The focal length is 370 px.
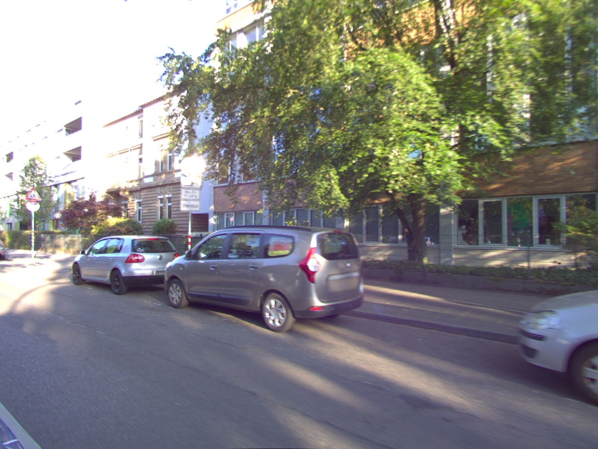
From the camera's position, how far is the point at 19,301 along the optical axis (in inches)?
304

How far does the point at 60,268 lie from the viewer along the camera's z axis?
16.7m

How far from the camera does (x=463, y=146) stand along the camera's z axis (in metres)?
9.89

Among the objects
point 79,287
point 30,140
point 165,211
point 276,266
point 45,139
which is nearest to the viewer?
point 276,266

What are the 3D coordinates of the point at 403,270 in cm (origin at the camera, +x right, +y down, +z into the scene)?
(308, 133, 1125)

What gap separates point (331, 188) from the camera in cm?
891

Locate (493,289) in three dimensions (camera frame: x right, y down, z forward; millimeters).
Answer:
(4801, 1548, 9545)

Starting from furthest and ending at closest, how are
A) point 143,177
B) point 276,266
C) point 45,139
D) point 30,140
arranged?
point 30,140 → point 45,139 → point 143,177 → point 276,266

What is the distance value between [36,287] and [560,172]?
16073 mm

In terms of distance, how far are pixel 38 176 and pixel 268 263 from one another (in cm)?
3912

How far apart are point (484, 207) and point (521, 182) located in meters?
4.15

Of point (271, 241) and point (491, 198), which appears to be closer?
point (271, 241)

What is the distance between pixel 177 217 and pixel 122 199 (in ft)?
32.3

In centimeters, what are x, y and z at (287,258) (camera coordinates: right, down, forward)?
(-18, 51, 570)

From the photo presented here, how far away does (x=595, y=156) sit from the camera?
38.7 feet

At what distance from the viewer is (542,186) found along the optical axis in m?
12.6

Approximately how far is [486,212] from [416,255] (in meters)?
6.41

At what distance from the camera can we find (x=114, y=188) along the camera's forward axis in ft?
106

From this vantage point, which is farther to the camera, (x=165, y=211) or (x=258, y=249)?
(x=165, y=211)

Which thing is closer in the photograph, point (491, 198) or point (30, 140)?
point (491, 198)

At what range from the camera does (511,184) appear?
13.1 m

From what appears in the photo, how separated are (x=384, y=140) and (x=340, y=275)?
130 inches

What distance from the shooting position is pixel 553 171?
12.4 meters
